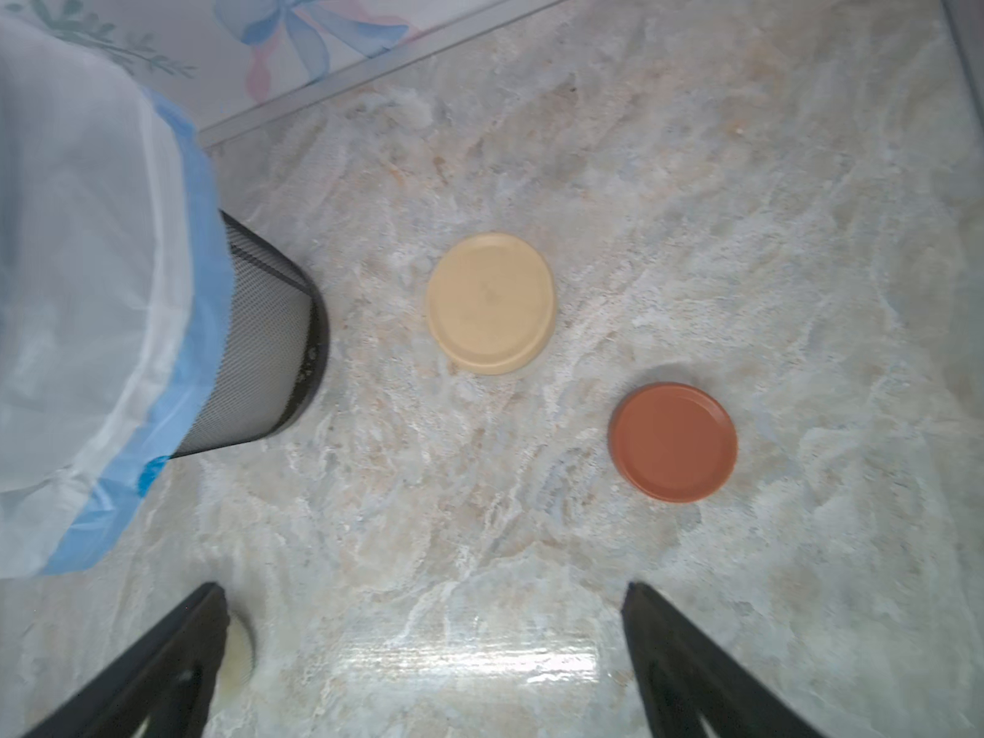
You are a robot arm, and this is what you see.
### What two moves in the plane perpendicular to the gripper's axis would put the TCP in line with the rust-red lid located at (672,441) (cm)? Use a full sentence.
To line the gripper up with the rust-red lid located at (672,441) in its own frame, it should move 17.7 centimeters to the right and 9.4 centimeters down.

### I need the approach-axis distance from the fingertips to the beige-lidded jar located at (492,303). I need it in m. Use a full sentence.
The axial distance from the jaws to the beige-lidded jar located at (492,303) is 0.185 meters.

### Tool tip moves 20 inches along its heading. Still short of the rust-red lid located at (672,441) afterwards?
nope

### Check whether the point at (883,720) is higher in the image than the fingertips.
Nope.

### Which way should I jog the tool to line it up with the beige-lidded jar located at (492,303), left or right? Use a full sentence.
Relative to the end effector, the beige-lidded jar located at (492,303) falls on the right.

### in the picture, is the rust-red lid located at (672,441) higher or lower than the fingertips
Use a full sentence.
The rust-red lid located at (672,441) is higher in the picture.

